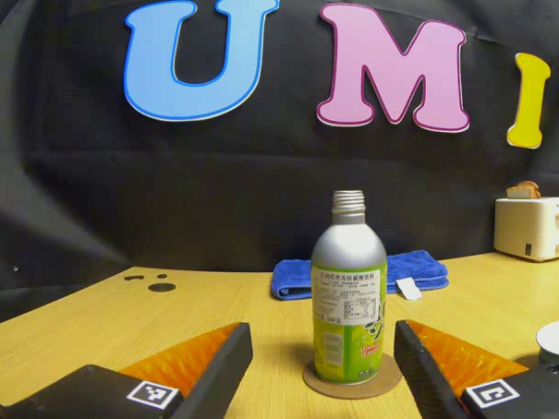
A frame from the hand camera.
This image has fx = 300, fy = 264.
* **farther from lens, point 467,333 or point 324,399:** Point 467,333.
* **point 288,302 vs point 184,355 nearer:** Point 184,355.
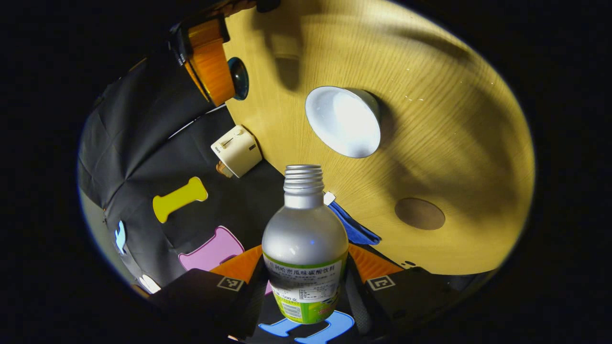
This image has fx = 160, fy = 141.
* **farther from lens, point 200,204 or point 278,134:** Point 200,204.
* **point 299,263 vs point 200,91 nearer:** Point 299,263.
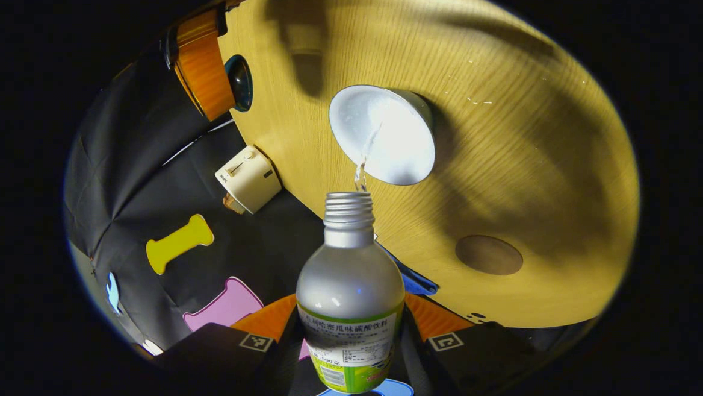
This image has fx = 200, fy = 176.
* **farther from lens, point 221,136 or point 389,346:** Point 221,136.
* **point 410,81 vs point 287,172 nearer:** Point 410,81.
